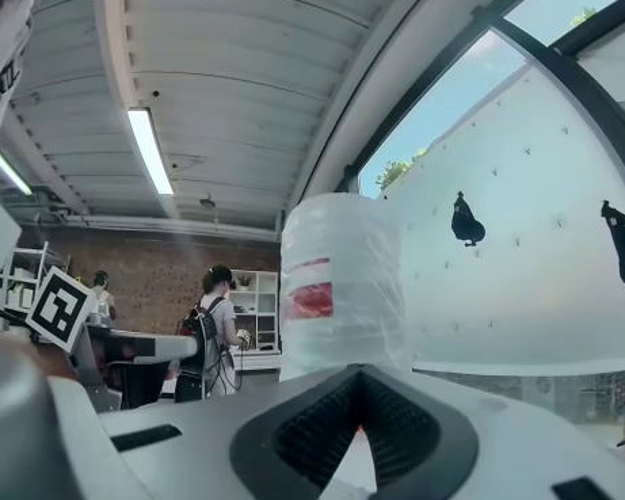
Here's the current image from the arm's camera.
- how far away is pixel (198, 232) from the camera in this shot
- 3509 mm.
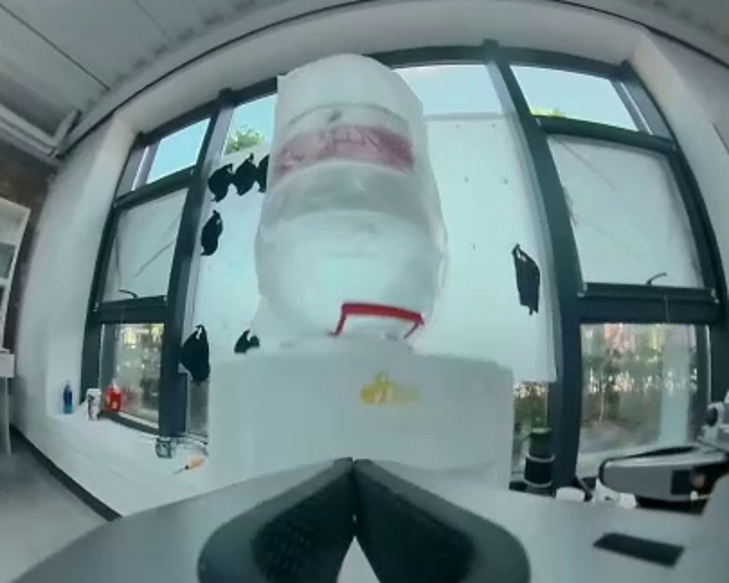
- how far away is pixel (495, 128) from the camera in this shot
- 1182 mm.
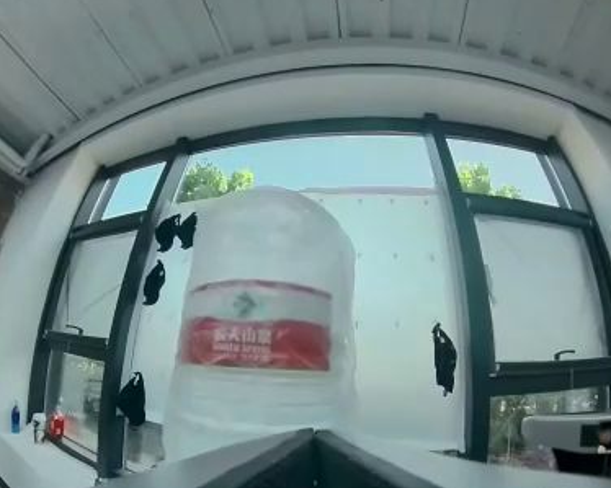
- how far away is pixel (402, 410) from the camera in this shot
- 773 mm.
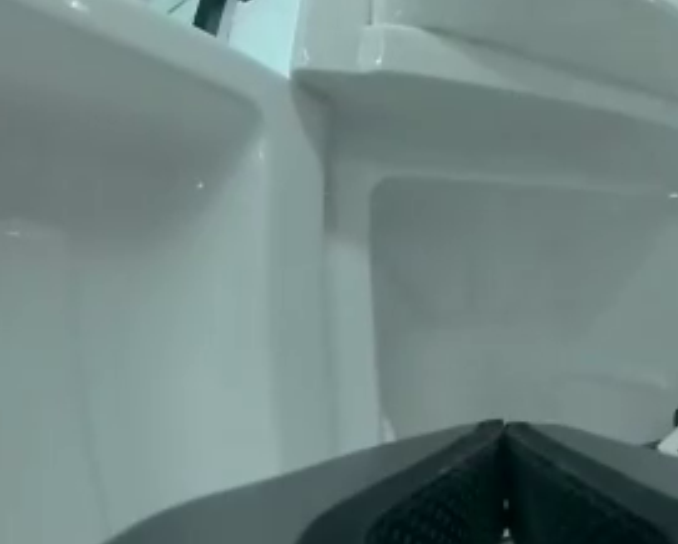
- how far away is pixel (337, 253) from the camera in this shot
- 174 mm.
